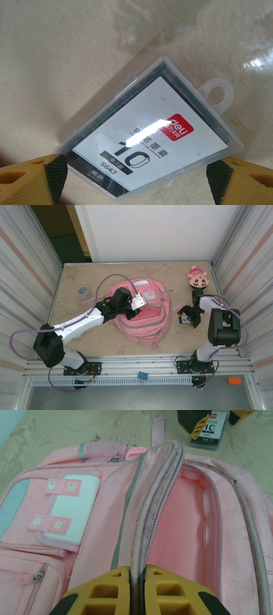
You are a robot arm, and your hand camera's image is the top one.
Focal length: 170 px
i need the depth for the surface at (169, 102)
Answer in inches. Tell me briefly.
Seen from the camera, the surface at (169, 102) lies at a depth of 2.7 in.
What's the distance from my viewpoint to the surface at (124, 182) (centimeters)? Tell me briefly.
The camera is separated from the surface at (124, 182) by 10.1 cm.
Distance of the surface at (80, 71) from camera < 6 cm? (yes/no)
No.
